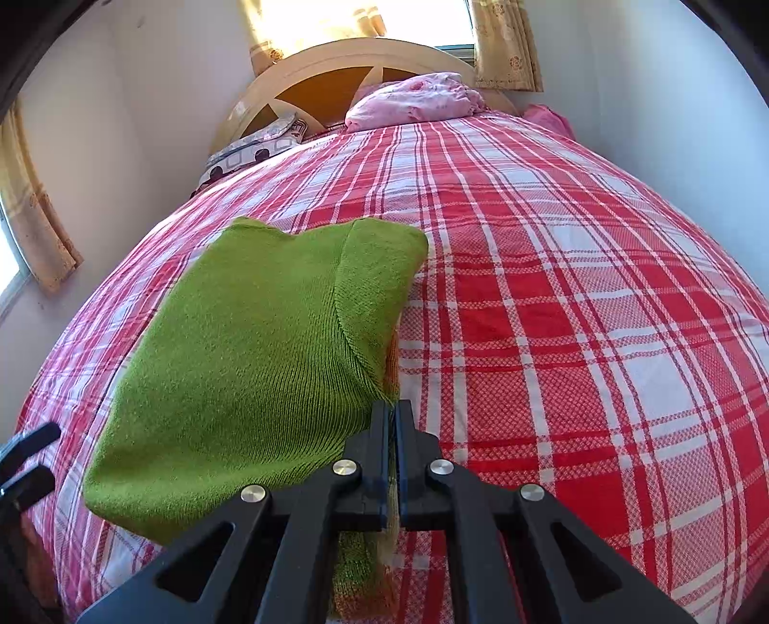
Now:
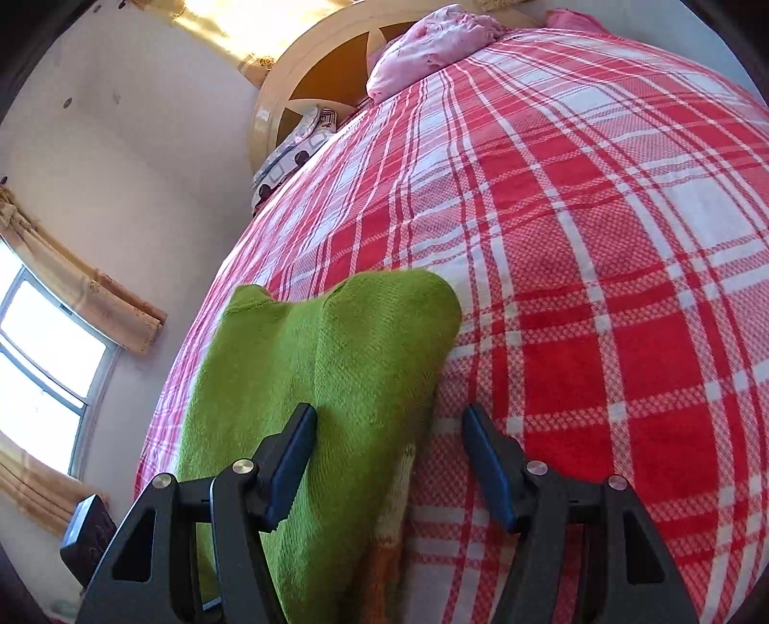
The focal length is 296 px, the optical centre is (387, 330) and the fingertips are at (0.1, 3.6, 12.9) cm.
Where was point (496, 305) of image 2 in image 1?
[440, 256]
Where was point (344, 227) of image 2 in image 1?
[322, 208]
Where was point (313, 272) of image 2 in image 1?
[289, 231]
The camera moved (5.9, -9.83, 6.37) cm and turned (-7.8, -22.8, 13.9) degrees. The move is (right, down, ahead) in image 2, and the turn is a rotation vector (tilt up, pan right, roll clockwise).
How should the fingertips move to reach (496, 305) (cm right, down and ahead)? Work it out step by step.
Match in image 1: (440, 256)
Lens distortion: small
Without the rotation = (440, 256) rotated by (7.8, 22.8, -13.9) degrees = (553, 166)
Disparity in y = 166 - 305 = -139 px
Pixels from centre = 166 - 330 = -164 px
Depth = (focal length * move down - pixels from centre * move ahead) / disparity = (296 * (-9.83) - (-164) * 6.37) / (-139) = (-2909.68 - (-1044.68)) / (-139) = -1865 / (-139) = 13.4 cm
Right of the camera: about 5.2 cm
Down from the camera: about -1.2 cm
Offset = (right, down, depth) - fingertips = (5.2, -1.2, 13.4) - (0.1, 3.6, 12.9) = (5.1, -4.8, 0.5) cm
Between the fingers? no
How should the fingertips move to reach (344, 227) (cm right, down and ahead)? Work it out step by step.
Match in image 1: (322, 208)
Lens distortion: too large to triangulate
Estimated depth: about 28.9 cm
Right of the camera: about -4.5 cm
Down from the camera: about -10.6 cm
Offset = (right, down, depth) - fingertips = (-4.5, -10.6, 28.9) - (0.1, 3.6, 12.9) = (-4.6, -14.2, 16.0) cm
Between the fingers? no
